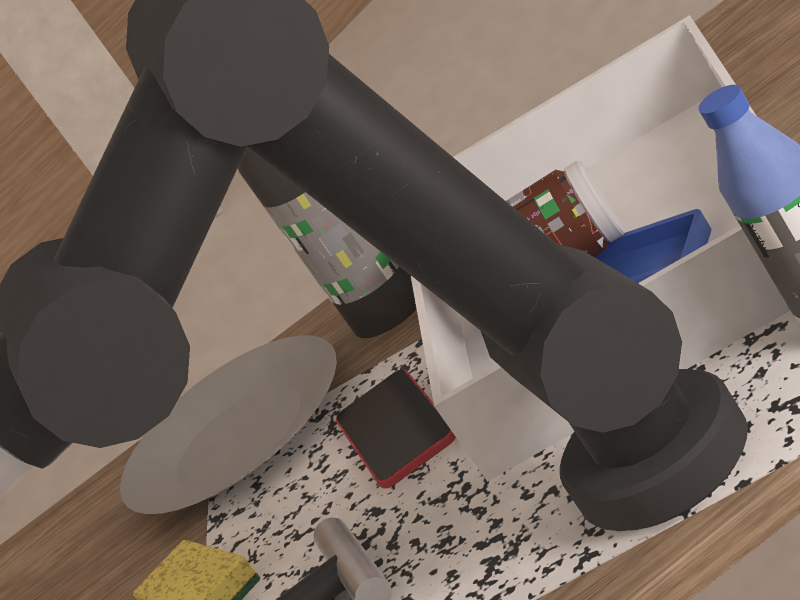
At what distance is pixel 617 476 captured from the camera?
1293 mm

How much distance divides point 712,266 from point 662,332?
0.154 meters

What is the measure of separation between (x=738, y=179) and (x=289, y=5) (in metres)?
0.341

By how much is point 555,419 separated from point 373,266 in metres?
0.339

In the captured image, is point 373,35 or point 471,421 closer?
point 471,421

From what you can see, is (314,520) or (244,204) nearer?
(314,520)

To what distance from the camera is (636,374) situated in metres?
1.251

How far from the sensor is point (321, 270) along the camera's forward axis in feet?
5.653

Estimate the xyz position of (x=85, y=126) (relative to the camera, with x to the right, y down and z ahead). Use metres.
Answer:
(-0.721, -0.398, 4.573)

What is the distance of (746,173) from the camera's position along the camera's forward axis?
1.284 m

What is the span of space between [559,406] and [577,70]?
119.74 inches

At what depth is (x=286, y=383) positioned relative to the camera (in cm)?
175.9

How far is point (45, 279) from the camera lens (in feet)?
3.665

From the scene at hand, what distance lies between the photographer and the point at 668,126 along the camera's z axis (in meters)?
1.750

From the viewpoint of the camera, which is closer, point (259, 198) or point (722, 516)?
point (722, 516)

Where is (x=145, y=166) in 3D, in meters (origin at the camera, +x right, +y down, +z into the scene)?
(-0.143, -0.075, 1.121)

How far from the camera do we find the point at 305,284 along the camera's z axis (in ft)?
13.489
